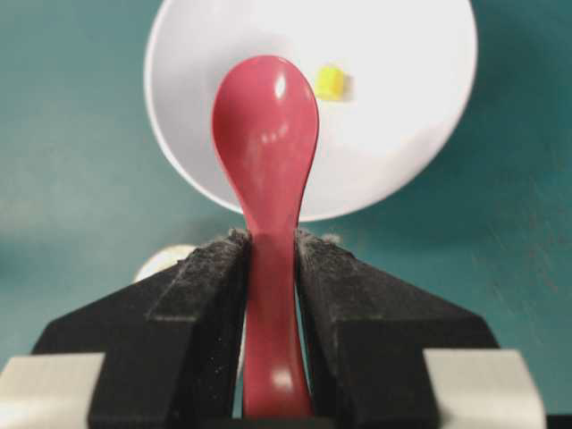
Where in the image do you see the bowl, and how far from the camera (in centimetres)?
(x=403, y=134), 28.4 cm
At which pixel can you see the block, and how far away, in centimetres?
(x=329, y=82), 29.9 cm
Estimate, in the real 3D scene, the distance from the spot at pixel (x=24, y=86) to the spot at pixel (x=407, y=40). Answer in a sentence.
The direct distance between the spot at pixel (x=24, y=86) and the spot at pixel (x=407, y=40) works out to 24.3 cm.
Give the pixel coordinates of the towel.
I can't spot any towel.
